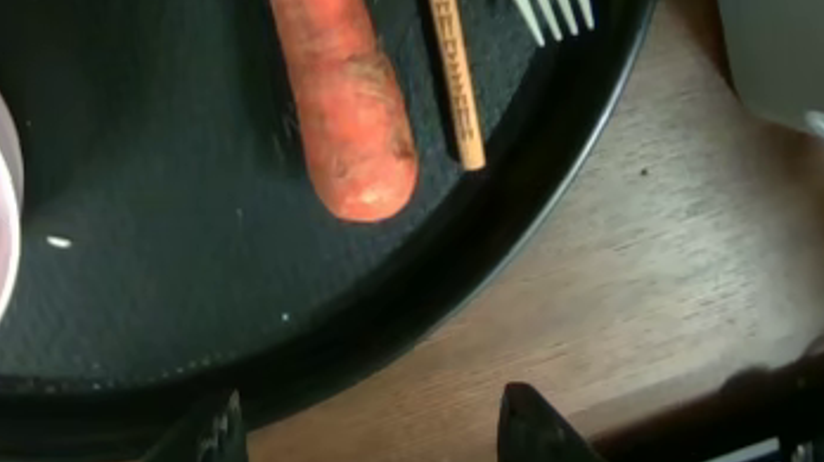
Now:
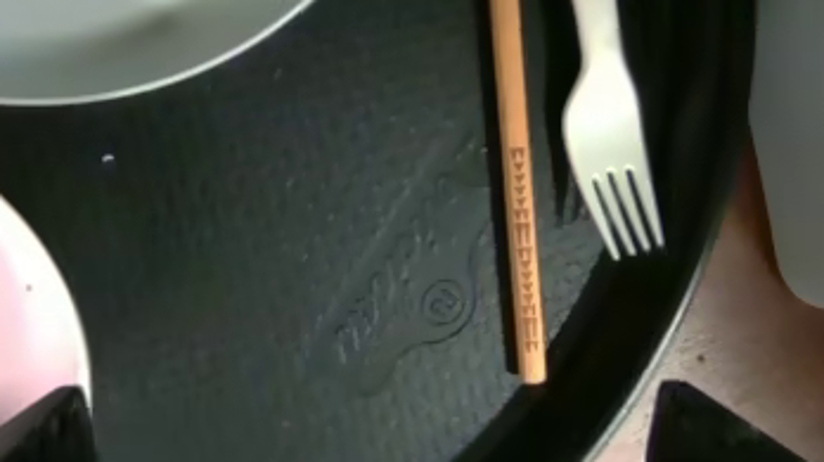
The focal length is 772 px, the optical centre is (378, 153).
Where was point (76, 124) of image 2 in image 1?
out of view
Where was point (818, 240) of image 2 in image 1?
[765, 52]
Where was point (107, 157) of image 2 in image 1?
out of view
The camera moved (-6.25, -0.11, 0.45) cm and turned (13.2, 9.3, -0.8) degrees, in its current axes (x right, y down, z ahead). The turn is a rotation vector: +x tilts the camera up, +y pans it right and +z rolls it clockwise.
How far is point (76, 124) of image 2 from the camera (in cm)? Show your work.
In image 1: out of view, so can't triangulate
Depth by eye ≈ 19.4 cm
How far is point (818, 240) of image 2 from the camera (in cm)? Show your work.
In image 1: (765, 52)
Lens distortion: small
Corrected for the turn = (765, 52) rotated by (-13.2, -9.3, 0.8) degrees = (618, 236)
Parallax in x = 618 - 818 = -200 px
Pixels from centre = 618 - 378 = 240 px
Depth = (focal length × move right - pixels from centre × move ahead) / parallax = (772 × (-6.25) - 240 × 0.45) / (-200) = (-4825 - 108) / (-200) = -4933 / (-200) = 24.7 cm
